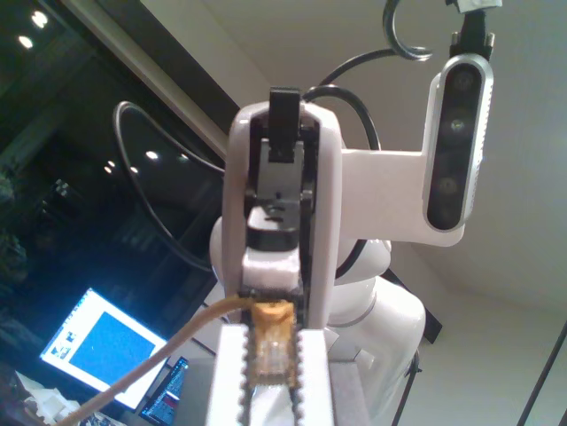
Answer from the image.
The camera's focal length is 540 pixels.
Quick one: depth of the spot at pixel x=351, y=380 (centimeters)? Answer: 12.4 cm
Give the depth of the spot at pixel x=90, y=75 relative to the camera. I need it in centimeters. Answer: 276.3 cm
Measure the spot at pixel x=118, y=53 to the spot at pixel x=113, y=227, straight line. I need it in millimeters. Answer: 876 mm
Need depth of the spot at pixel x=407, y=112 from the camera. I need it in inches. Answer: 97.2 in
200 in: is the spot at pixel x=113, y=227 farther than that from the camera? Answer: nope
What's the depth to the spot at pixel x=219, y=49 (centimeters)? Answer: 266.4 cm
